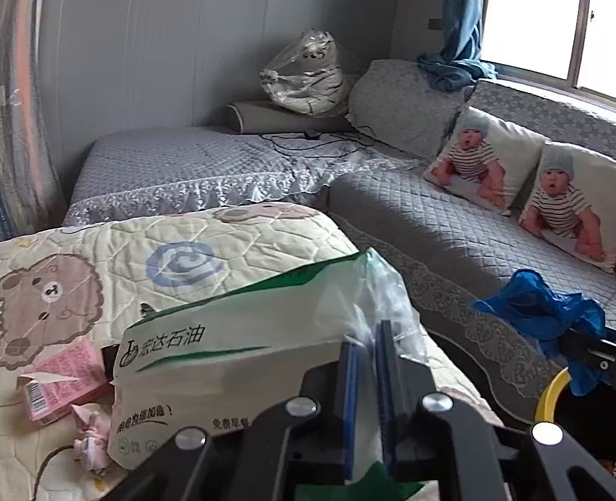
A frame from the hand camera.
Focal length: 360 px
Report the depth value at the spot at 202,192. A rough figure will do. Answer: 4 ft
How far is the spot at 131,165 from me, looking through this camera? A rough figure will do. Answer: 4 ft
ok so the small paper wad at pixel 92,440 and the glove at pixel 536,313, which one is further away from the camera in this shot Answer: The small paper wad
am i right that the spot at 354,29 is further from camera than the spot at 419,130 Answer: Yes
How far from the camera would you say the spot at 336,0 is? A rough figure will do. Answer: 6 ft
